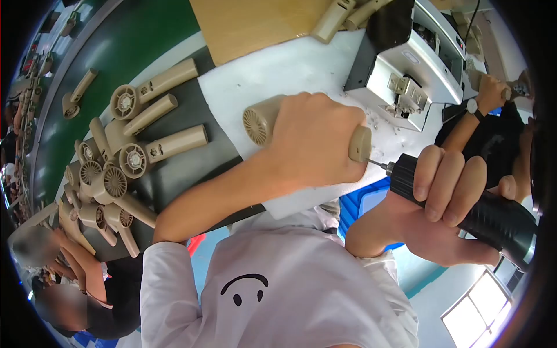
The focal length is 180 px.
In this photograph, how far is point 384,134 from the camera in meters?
0.27

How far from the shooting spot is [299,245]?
0.988ft

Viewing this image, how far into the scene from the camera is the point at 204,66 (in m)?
0.23

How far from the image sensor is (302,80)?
0.24m

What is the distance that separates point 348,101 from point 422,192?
8.22 inches

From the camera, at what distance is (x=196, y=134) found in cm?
26.1

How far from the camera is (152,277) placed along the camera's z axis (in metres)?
0.17

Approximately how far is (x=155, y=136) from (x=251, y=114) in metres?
0.19

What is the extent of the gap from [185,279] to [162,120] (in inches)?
9.92

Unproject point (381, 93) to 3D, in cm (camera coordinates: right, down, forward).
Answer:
(14.0, -9.9, 18.3)

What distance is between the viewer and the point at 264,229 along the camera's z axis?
1.278 feet

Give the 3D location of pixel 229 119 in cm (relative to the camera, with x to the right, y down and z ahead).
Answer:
(-6.4, -7.7, 25.9)

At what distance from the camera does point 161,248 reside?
7.91 inches

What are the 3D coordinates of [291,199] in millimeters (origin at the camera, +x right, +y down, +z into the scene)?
(32, 49, 298)

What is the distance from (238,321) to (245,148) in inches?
9.46

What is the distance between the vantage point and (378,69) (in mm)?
172
